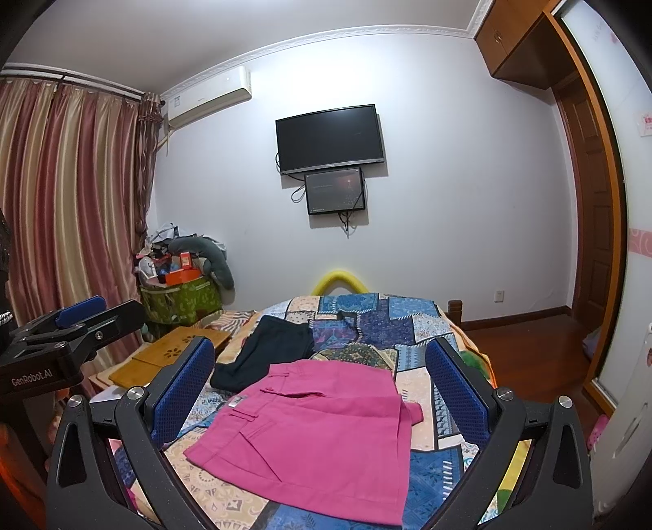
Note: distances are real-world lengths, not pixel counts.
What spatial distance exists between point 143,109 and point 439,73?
258.0cm

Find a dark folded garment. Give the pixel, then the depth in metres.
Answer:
[268,351], 0.709 metres

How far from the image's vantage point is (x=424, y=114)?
142.2 centimetres

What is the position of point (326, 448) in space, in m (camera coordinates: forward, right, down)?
(0.289, 0.011, 0.249)

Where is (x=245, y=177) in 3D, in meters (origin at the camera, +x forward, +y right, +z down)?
(1.785, -0.555, -0.705)

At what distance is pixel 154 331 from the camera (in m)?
1.80

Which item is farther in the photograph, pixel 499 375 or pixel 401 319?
pixel 499 375

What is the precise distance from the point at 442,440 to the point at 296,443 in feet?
0.79

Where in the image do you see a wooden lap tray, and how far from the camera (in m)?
[172,351], 0.863 m

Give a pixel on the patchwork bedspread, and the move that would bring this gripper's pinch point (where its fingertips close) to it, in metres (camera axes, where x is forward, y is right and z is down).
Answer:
[386,321], offset (0.736, 0.240, 0.147)

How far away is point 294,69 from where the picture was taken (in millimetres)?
1513

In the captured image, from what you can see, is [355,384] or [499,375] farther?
[499,375]

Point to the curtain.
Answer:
[69, 195]

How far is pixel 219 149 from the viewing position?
5.832 feet

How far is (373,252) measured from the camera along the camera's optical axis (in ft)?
5.61

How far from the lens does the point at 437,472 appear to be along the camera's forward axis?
0.24 m

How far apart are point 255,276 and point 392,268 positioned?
1028 mm

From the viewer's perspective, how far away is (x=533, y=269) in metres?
1.47

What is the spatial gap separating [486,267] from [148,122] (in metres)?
3.16

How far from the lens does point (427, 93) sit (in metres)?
1.37

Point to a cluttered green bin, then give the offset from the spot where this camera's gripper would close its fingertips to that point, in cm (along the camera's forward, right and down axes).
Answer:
(179,294), offset (144.8, -98.1, 13.1)

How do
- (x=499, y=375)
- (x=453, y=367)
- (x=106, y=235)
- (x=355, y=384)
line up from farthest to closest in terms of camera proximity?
(x=106, y=235) > (x=499, y=375) > (x=355, y=384) > (x=453, y=367)
